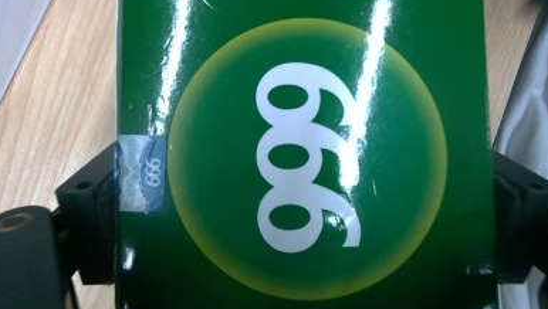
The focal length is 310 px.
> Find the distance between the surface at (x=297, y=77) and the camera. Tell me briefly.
66 millimetres, roughly.
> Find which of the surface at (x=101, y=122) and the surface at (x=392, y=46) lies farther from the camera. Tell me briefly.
Farther: the surface at (x=101, y=122)
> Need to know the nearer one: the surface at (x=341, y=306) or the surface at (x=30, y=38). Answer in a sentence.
The surface at (x=341, y=306) is nearer the lens.
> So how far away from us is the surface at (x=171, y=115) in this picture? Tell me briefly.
About 64 millimetres from the camera.
